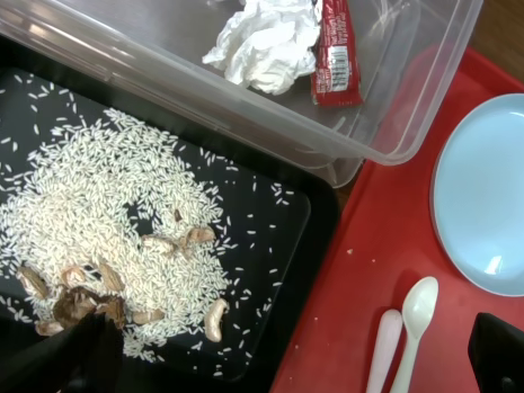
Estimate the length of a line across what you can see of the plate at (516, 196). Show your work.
Actual size: about 18.8 cm
Opposite edges: (515, 94), (515, 295)
Apparent size = 295 - 94 = 201 px
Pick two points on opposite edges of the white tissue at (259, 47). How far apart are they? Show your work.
Actual size: about 6.9 cm
Opposite edges: (213, 47), (311, 47)
Apparent size = 311 - 213 = 98 px
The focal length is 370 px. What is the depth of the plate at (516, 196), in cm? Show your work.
Distance = focal length * actual size / apparent size = 370 * 18.8 / 201 = 34.6 cm
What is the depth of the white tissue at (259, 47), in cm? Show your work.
Distance = focal length * actual size / apparent size = 370 * 6.9 / 98 = 26.1 cm
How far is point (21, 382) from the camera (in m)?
0.063
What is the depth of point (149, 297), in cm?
27.2
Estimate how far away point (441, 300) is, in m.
0.338
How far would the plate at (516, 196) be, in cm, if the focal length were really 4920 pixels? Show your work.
Distance = focal length * actual size / apparent size = 4920 * 18.8 / 201 = 460.2 cm
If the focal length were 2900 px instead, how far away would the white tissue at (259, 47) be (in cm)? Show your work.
Distance = focal length * actual size / apparent size = 2900 * 6.9 / 98 = 204.2 cm
